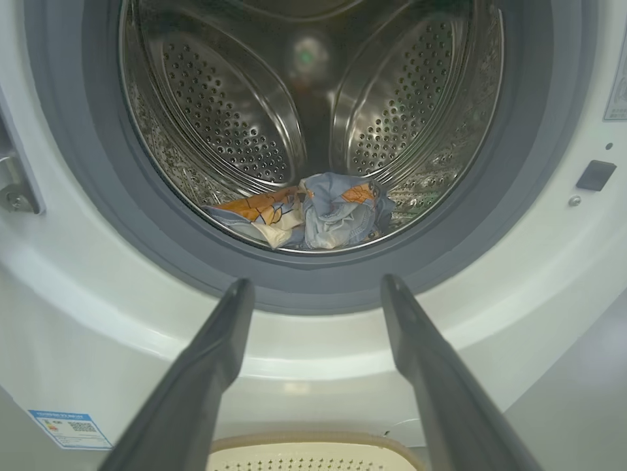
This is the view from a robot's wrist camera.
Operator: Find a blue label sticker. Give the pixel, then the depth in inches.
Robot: 70,428, 14.7 in
